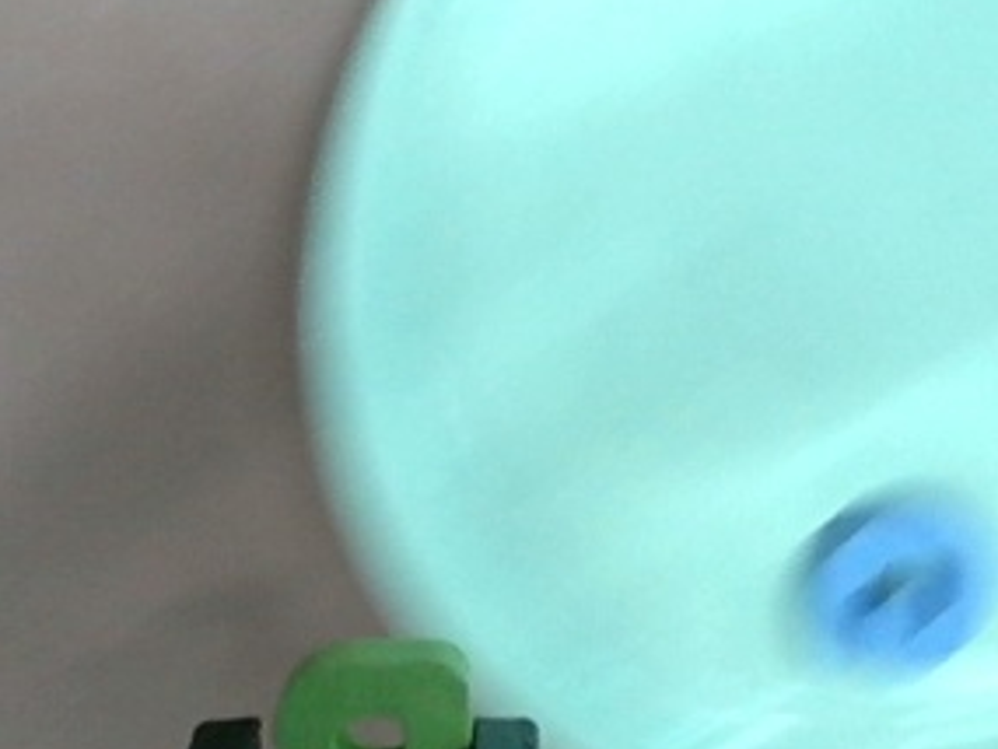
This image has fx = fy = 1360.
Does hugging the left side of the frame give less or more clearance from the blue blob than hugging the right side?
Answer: more
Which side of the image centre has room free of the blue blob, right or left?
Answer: left
